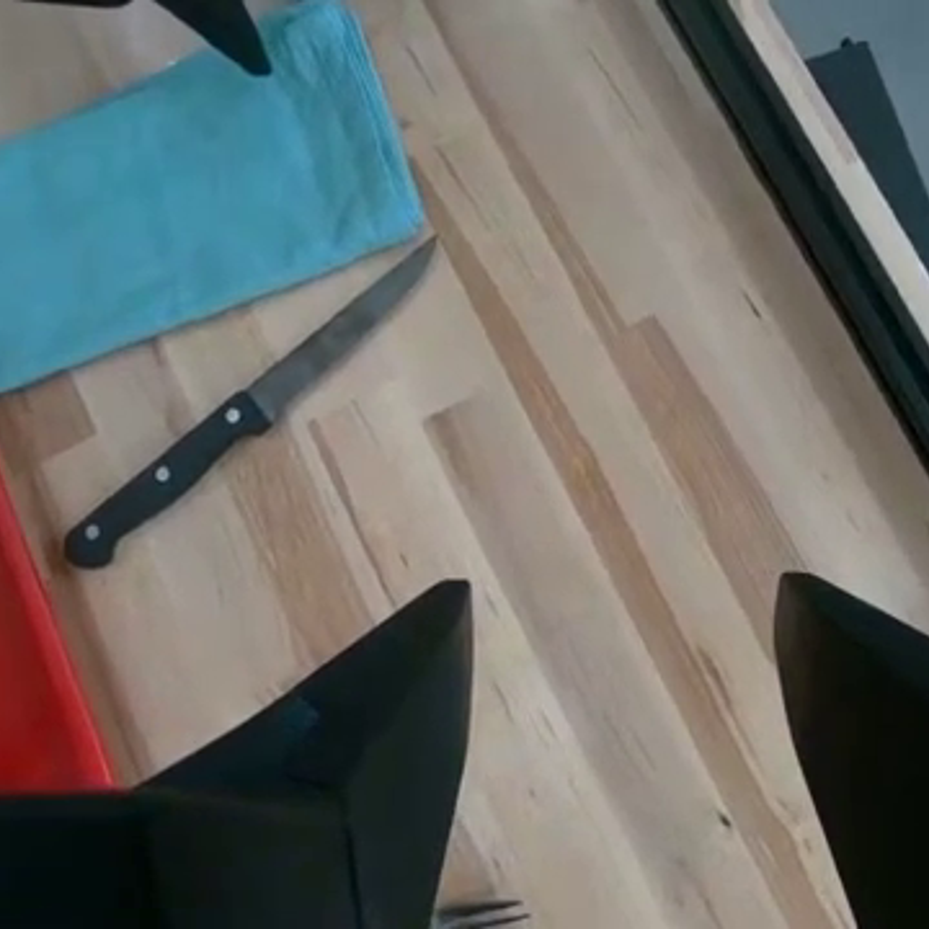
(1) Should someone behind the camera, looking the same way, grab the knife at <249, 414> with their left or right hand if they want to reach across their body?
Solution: Right.
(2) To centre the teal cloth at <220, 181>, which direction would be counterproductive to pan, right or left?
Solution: Right.
